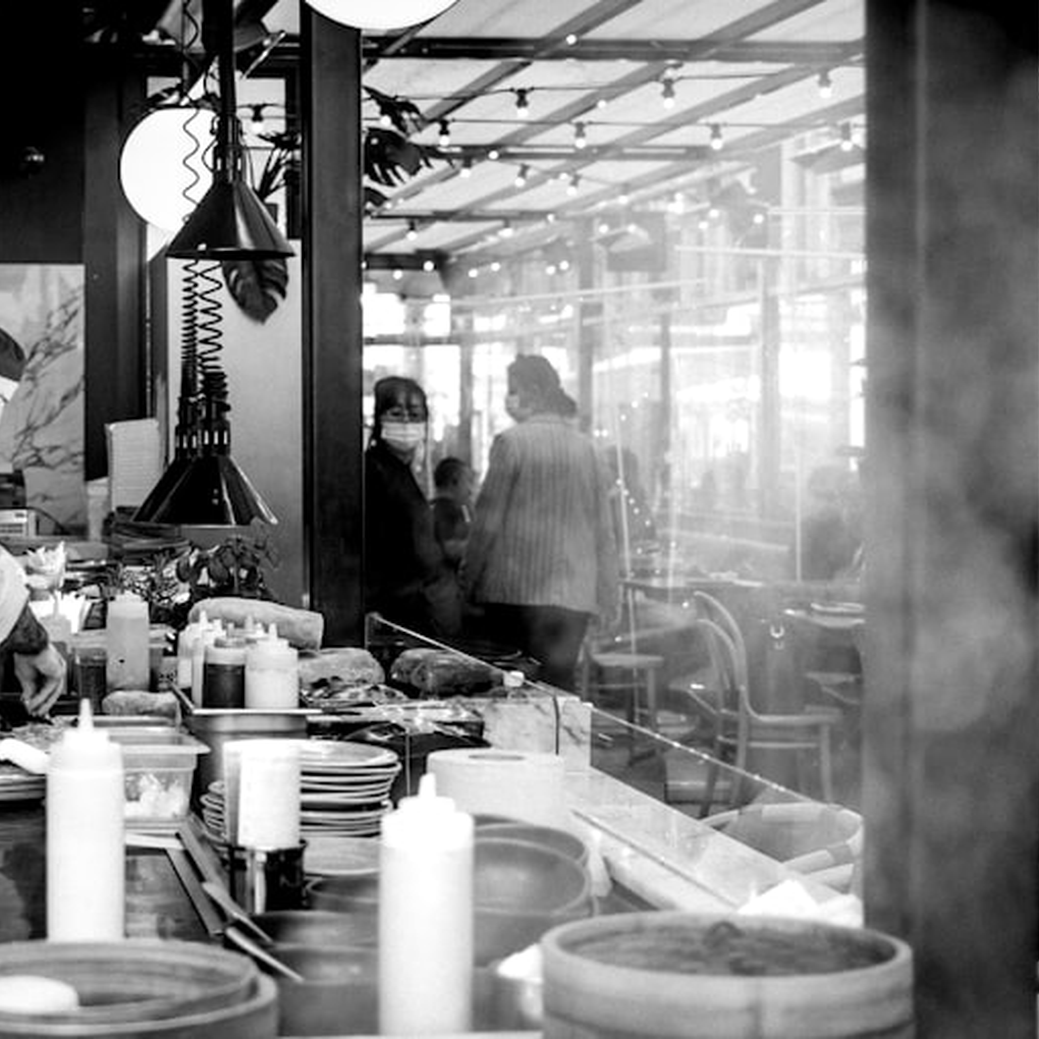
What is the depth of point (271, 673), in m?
4.07
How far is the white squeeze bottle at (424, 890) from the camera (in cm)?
172.9
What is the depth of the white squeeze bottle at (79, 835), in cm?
203.5
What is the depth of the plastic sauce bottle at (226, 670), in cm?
411.3
